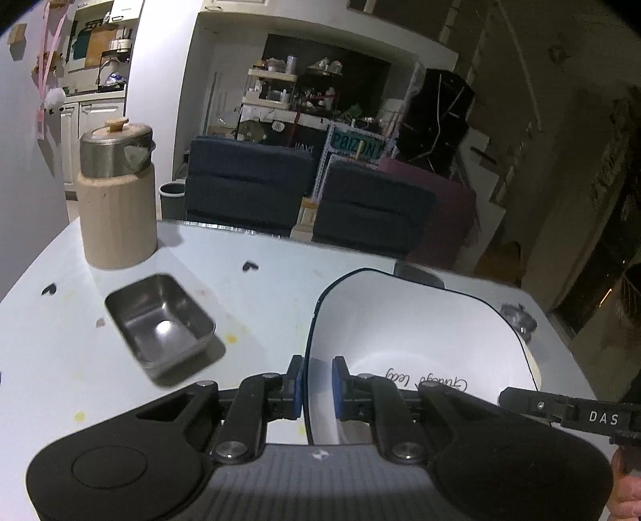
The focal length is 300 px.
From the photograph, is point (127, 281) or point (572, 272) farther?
point (572, 272)

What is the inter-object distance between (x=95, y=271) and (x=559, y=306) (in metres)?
3.228

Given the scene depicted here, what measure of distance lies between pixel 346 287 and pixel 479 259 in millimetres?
2719

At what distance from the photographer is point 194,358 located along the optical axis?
338mm

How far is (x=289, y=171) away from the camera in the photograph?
0.839m

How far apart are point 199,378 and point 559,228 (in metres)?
3.060

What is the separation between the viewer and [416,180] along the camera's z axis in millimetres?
1738

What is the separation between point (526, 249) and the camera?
247.3cm

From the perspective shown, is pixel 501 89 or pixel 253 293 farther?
pixel 501 89

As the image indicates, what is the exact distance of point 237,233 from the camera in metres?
0.579

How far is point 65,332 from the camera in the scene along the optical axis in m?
0.291

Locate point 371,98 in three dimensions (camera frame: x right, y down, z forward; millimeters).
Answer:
(397, -1479, 1895)

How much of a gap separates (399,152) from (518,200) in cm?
127.8

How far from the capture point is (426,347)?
20.3 centimetres

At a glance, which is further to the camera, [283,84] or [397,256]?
[283,84]

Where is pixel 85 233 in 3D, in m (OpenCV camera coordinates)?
(-0.374, -0.096, 0.361)

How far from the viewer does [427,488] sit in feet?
0.151

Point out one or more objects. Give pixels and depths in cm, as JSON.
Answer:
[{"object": "pale table", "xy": [261, 281], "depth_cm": 48.6}]
